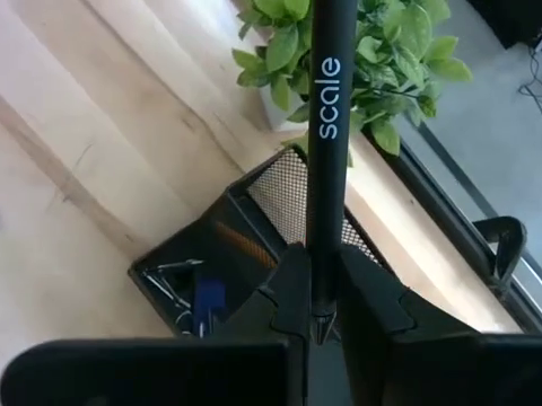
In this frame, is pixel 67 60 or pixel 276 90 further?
pixel 67 60

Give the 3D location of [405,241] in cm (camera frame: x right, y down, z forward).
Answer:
(13.2, 3.8, 35.0)

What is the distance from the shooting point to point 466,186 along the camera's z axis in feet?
5.50

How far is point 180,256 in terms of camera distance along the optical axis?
0.26 metres

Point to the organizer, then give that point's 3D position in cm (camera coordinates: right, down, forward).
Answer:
(228, 265), at (-2.9, 4.4, 26.1)

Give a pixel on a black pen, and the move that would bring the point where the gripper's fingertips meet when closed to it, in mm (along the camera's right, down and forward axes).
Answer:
(326, 135), offset (-5, -34, -23)

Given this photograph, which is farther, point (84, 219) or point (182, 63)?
point (182, 63)

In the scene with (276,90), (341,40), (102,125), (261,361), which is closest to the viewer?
(261,361)

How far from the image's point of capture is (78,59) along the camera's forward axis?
0.28 m

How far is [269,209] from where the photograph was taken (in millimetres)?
290

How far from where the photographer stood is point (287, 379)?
0.119 ft

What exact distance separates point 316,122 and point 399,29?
0.14 meters

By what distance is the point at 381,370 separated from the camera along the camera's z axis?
6.5 cm

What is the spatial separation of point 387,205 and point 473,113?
1827 millimetres

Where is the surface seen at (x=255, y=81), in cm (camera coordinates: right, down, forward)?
(-0.9, -7.5, 22.9)

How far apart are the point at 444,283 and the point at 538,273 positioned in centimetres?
176.0

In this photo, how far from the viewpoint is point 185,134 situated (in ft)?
0.96

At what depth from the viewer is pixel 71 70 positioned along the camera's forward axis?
0.895ft

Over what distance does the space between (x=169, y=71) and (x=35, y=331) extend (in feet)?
0.68
